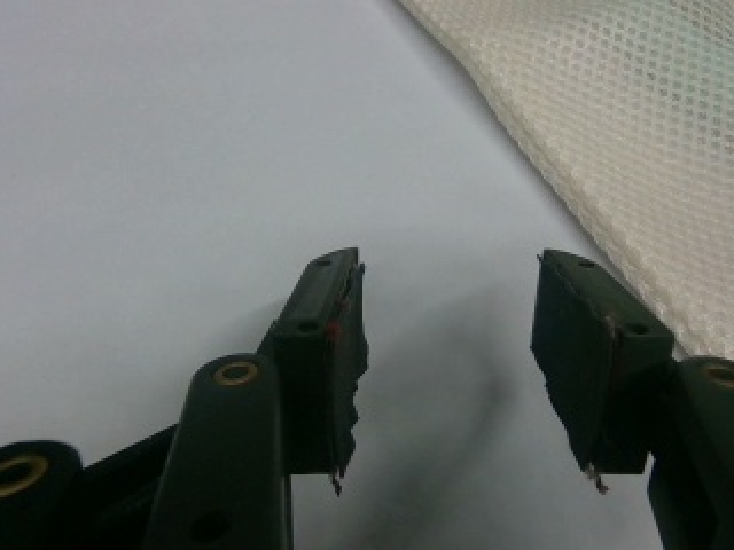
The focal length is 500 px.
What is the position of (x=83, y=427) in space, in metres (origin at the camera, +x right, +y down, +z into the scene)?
(-0.065, 0.035, 0.119)

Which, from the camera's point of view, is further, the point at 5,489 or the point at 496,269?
the point at 496,269

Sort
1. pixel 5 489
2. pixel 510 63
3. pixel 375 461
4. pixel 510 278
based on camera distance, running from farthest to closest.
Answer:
pixel 510 63
pixel 510 278
pixel 375 461
pixel 5 489

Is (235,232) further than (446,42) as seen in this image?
No

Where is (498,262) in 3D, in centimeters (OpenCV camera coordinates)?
(3.7, -0.4, 13.8)

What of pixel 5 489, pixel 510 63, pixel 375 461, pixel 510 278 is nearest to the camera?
pixel 5 489

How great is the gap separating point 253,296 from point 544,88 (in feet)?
0.383

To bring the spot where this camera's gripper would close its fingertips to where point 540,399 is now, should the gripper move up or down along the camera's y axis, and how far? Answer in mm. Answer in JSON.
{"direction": "down", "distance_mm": 29}

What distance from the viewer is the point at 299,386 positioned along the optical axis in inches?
2.93

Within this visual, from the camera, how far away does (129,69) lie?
0.582 feet

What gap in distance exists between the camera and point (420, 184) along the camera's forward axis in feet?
0.497

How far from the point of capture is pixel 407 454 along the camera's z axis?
0.372ft

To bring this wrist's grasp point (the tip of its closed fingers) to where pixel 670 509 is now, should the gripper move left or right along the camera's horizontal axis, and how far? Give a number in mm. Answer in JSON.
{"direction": "right", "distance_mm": 23}

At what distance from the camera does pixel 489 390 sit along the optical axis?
0.394ft

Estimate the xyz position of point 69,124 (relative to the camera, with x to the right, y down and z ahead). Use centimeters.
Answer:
(-9.4, -4.8, 16.6)

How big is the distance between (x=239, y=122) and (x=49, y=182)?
5.8 centimetres

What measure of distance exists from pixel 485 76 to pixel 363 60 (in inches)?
1.74

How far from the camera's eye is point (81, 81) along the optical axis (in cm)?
17.5

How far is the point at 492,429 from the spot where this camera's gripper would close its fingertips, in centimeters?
3.7

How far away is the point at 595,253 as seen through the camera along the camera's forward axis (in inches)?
5.46

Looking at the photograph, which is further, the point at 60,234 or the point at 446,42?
the point at 446,42

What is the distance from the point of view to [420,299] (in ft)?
0.435

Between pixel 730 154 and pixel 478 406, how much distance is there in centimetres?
12.1

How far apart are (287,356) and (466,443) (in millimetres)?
60

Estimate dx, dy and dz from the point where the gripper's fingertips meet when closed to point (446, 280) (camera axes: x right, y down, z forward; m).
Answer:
(0.004, 0.000, 0.025)

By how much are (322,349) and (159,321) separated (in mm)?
75

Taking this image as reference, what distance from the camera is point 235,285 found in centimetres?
13.6
